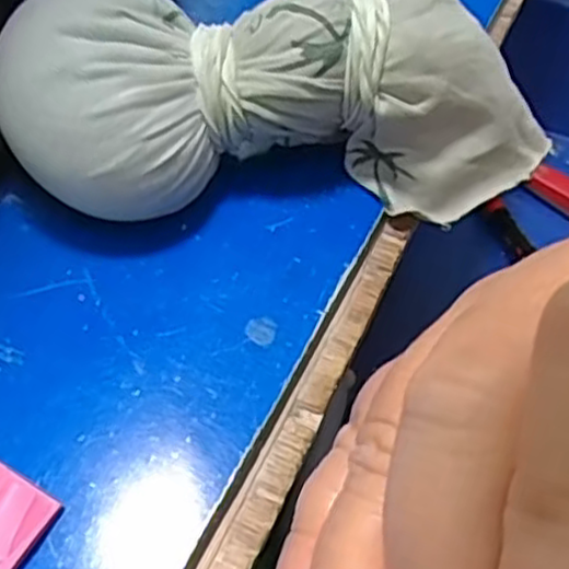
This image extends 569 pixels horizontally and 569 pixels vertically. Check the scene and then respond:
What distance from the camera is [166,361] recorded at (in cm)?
19.4

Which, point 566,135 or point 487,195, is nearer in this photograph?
point 487,195

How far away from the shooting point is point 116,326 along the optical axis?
198 mm

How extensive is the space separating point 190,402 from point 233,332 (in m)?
0.022

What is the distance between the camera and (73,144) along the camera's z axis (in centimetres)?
18.7

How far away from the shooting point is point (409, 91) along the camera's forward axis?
20.5 cm

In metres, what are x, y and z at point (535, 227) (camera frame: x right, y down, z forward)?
(0.129, -0.029, 0.412)

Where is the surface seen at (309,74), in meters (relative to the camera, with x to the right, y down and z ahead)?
(0.006, -0.052, 0.198)

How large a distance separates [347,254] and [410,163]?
0.032m

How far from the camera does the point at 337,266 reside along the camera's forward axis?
0.213 meters

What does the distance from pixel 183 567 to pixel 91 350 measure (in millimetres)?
58

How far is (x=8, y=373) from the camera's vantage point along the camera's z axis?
189 millimetres

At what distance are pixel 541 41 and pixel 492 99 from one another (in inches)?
8.07

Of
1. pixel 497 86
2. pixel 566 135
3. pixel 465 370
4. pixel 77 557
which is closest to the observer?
pixel 465 370

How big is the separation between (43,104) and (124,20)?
0.029 metres

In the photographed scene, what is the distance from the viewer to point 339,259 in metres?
0.214

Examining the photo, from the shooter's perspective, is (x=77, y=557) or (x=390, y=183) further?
(x=390, y=183)

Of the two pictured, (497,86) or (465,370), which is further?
(497,86)

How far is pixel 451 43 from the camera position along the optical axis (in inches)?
8.10

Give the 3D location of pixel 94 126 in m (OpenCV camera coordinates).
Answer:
(-0.044, -0.037, 0.185)

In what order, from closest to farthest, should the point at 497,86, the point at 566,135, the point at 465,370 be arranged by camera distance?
the point at 465,370, the point at 497,86, the point at 566,135

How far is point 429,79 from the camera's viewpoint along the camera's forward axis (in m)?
0.205

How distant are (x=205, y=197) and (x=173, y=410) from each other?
2.56 inches
